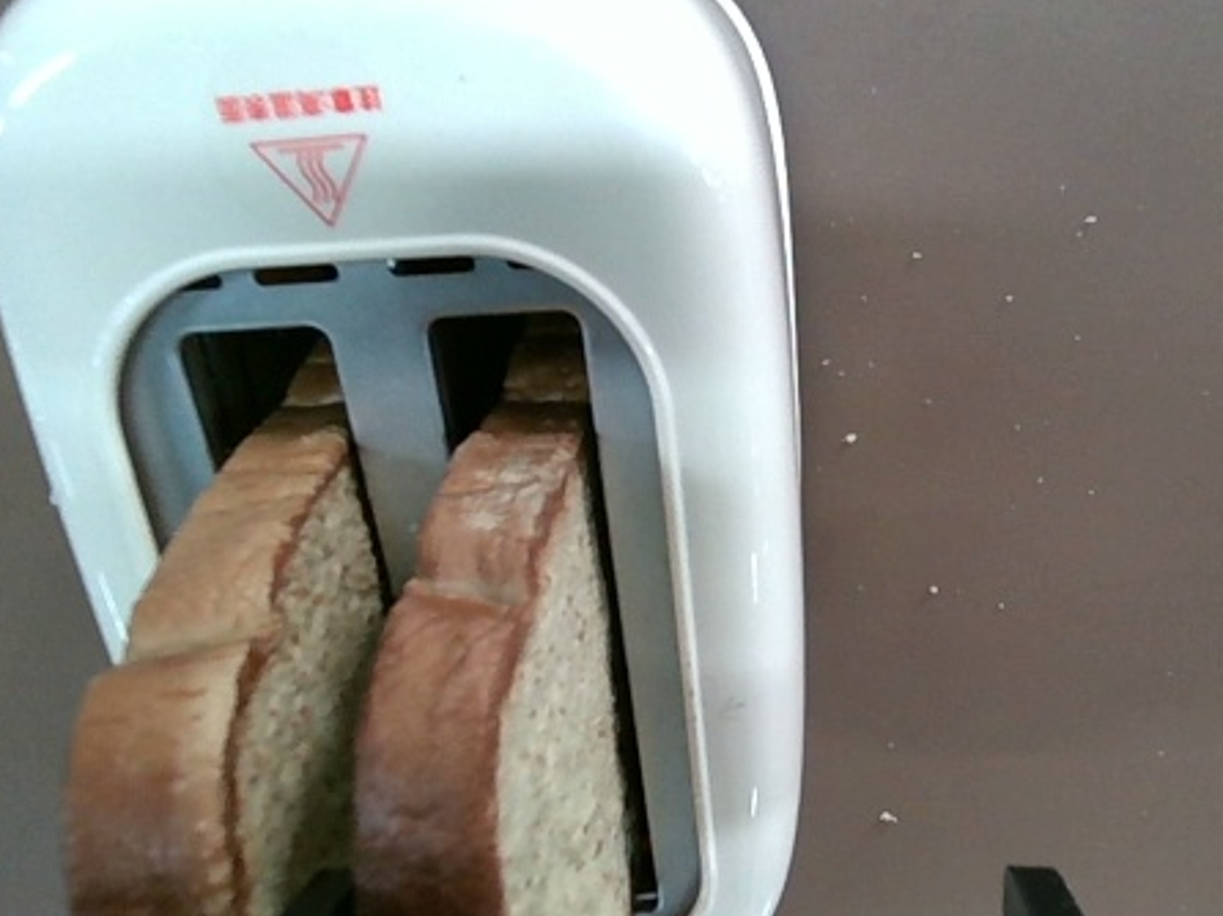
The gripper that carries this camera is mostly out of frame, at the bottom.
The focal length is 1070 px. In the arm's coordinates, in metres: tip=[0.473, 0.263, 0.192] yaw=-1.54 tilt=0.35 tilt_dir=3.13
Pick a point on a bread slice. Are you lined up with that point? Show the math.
Bread slice: at (514, 747)
Going straight down, the gripper lands at: (707, 742)
Gap right in the image ~ -0.022 m
Gap up in the image ~ 0.036 m
Image right, in the arm's axes = (cos(yaw), sin(yaw)) = (cos(-1.54), sin(-1.54)) = (0.031, -1.000)
Image up, in the arm's axes = (-sin(yaw), cos(yaw)) = (1.000, 0.031)
Move = gap right * image right + gap up * image up = -0.022 * (0.031, -1.000) + 0.036 * (1.000, 0.031) = (0.035, 0.023) m
Target = tip + move = (0.473, 0.263) + (0.035, 0.023) = (0.508, 0.286) m
Length of the move = sqrt(0.035**2 + 0.023**2) = 0.042 m
Lined up (within 0.02 m)? 0.042 >= 0.02, so no
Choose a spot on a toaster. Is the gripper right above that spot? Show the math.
Toaster: at (467, 174)
Going straight down, the gripper lands at: (707, 742)
Gap right in the image ~ -0.032 m
Gap up in the image ~ 0.102 m
Image right, in the arm's axes = (cos(yaw), sin(yaw)) = (cos(-1.54), sin(-1.54)) = (0.031, -1.000)
Image up, in the arm's axes = (-sin(yaw), cos(yaw)) = (1.000, 0.031)
Move = gap right * image right + gap up * image up = -0.032 * (0.031, -1.000) + 0.102 * (1.000, 0.031) = (0.101, 0.035) m
Target = tip + move = (0.473, 0.263) + (0.101, 0.035) = (0.574, 0.298) m
Length of the move = sqrt(0.101**2 + 0.035**2) = 0.107 m
Lined up (within 0.02 m)? 0.107 >= 0.02, so no
